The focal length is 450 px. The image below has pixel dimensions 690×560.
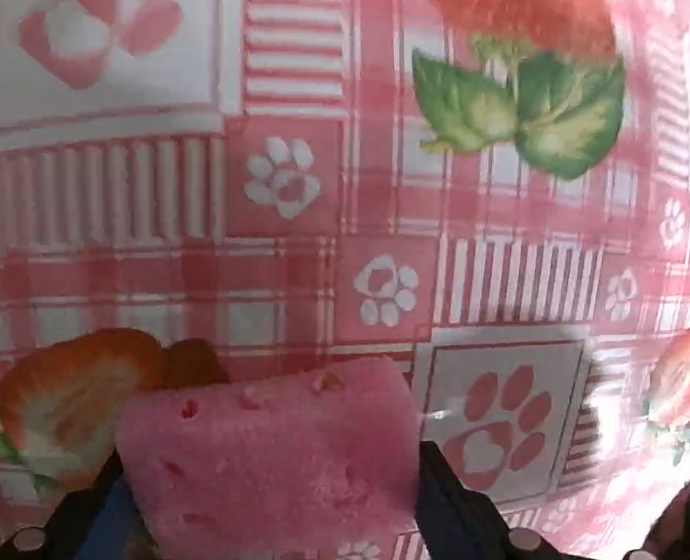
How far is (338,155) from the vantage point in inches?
4.29

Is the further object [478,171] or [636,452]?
[636,452]

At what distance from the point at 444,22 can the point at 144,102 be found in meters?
0.081

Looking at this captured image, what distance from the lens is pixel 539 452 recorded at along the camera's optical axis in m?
0.147

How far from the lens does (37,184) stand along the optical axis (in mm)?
92

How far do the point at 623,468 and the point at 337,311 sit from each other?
16.0cm

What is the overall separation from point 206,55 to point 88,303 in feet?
0.227

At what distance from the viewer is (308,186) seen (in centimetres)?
10.9

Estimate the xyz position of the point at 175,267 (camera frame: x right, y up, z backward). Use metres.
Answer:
(-0.041, 0.004, -0.105)

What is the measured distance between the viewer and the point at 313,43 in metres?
0.101

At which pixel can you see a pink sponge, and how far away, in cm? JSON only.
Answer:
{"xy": [273, 443], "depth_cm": 9.0}

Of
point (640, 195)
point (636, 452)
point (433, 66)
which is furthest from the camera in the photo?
point (636, 452)

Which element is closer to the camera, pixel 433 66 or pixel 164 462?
pixel 164 462

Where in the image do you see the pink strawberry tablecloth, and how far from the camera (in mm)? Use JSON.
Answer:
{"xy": [288, 129], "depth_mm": 105}

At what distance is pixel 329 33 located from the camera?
10.2cm

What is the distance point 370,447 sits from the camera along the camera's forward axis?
96 mm

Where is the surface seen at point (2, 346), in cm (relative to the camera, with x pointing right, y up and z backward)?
(-9.3, -1.6, -9.7)

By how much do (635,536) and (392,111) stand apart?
0.834 feet

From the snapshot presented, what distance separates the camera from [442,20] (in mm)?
107
